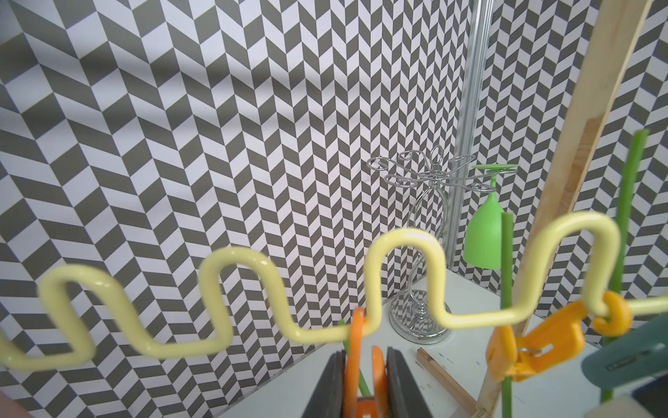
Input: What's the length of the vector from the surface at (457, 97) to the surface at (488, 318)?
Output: ~23.0 inches
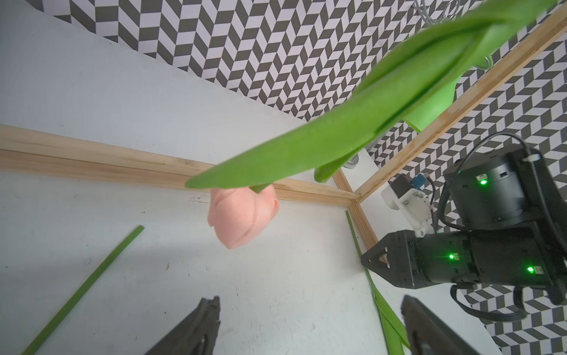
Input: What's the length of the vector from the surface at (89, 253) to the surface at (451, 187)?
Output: ~13.0 inches
